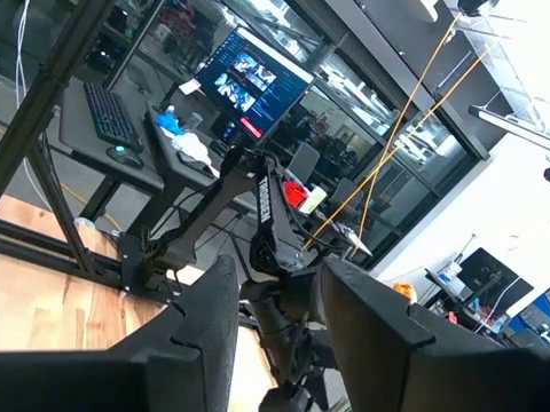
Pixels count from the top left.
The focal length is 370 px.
Question: Which has the larger distance to the camera, the spot at (2, 333) or the spot at (512, 374)? Format: JSON
Answer: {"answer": "spot at (2, 333)"}

Question: Which has the larger distance to the camera, the spot at (237, 374) or the spot at (462, 308)? Format: JSON
Answer: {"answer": "spot at (462, 308)"}

Question: Which has the larger distance to the camera, the spot at (285, 296) or the spot at (199, 97)? Format: JSON
Answer: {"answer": "spot at (199, 97)"}

